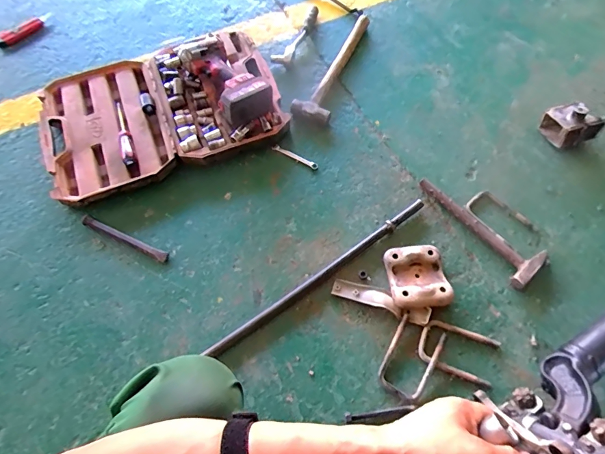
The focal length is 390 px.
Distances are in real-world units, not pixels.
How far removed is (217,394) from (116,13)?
1.264 m

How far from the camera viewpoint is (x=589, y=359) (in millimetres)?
648

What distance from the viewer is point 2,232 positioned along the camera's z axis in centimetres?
87.8

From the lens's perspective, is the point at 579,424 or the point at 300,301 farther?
the point at 300,301

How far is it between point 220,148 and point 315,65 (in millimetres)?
381

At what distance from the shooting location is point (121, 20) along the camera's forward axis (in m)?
1.182

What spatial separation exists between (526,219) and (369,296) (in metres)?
0.394

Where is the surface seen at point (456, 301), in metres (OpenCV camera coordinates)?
(0.315, 0.154, 0.796)

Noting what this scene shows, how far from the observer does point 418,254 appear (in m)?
0.822

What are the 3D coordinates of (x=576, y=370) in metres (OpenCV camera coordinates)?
(0.447, 0.234, 0.633)

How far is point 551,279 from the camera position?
0.812 m

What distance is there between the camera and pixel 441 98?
102.5cm

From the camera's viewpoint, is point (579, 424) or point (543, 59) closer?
point (579, 424)

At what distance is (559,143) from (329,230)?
59.1 centimetres

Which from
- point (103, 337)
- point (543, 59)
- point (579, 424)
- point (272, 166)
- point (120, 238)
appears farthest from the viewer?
point (543, 59)

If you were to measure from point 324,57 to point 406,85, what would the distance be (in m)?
0.244

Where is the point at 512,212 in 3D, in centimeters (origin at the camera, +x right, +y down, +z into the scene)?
(46.9, -3.1, 86.6)

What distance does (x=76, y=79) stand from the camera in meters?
1.015

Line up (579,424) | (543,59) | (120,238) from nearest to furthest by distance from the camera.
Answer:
(579,424) → (120,238) → (543,59)

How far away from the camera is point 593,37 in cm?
107.5

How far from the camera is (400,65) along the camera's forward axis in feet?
3.490

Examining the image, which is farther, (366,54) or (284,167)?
(366,54)

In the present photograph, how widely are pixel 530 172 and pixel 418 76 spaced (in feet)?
1.264
